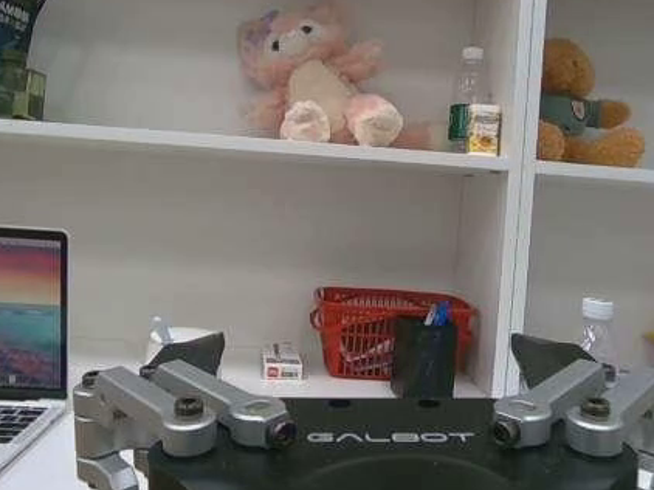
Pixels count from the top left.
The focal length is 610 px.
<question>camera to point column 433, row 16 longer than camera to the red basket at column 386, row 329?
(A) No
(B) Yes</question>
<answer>B</answer>
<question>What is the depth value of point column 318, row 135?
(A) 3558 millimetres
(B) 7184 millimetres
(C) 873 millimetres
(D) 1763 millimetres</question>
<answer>C</answer>
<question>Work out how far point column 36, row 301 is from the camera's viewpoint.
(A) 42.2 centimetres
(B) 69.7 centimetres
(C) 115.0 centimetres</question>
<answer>B</answer>
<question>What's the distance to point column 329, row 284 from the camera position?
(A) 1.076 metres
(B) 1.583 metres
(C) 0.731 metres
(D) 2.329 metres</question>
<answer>A</answer>
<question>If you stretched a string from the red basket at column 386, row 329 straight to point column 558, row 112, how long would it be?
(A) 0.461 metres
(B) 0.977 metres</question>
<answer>A</answer>
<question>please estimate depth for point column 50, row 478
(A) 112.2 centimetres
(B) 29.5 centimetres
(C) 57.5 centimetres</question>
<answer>C</answer>
